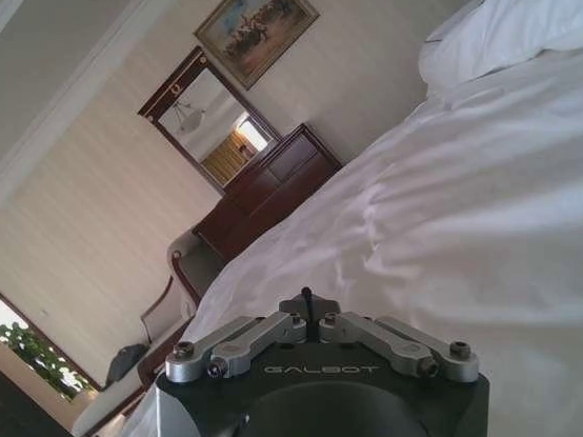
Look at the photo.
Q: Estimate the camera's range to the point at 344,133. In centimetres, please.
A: Its depth is about 328.3 centimetres.
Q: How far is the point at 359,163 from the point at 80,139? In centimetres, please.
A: 310.6 centimetres or so.
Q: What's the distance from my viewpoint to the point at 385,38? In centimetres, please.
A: 309.0 centimetres from the camera.
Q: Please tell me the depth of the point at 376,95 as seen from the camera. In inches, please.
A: Somewhere near 125.7 inches.
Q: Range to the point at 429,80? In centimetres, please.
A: Approximately 123.9 centimetres.
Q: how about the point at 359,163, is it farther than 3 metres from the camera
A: No.
